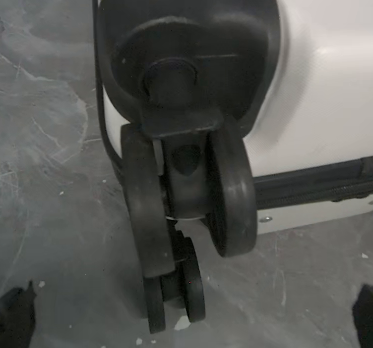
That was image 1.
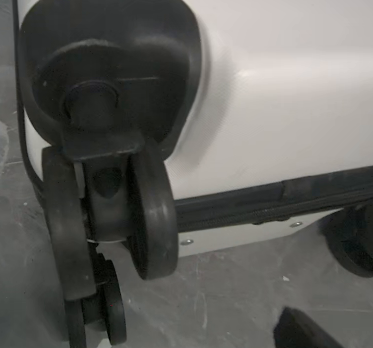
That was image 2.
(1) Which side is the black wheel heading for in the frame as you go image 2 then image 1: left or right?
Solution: Right
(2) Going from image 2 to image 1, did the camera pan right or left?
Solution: Left
